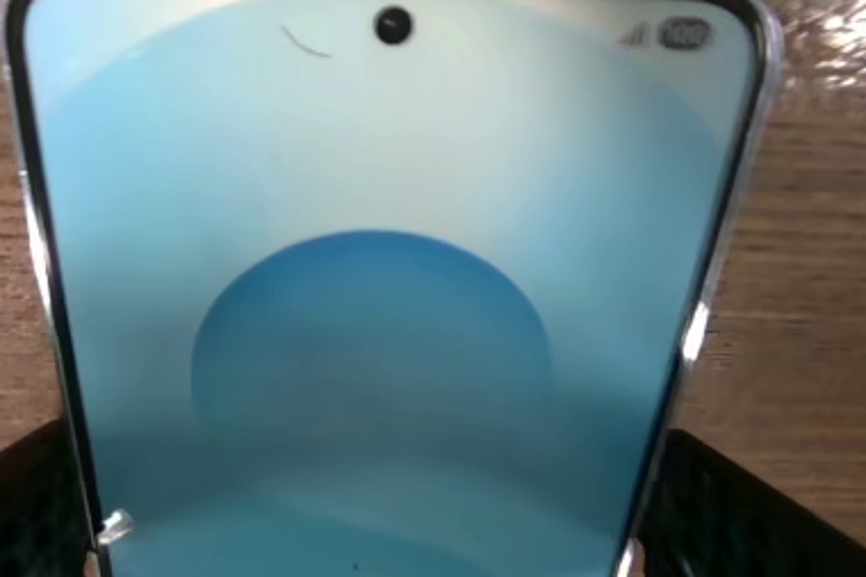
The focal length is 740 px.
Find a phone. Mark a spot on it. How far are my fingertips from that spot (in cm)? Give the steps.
Where the fingertips would meet: pixel (367, 461), depth ≈ 9.5 cm
Phone: pixel (386, 163), depth ≈ 6.8 cm
Forward = object depth − fingertip depth = 6.8 − 9.5 = -2.7 cm
Right of the fingertips ≈ 0.2 cm
Down from the fingertips ≈ -3.7 cm
Straight-line distance = √(forward² + right² + down²) = √((-2.7)² + 0.2² + (-3.7)²) = 4.6 cm
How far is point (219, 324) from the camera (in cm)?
7.5
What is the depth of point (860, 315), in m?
0.093
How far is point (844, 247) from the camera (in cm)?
8.8
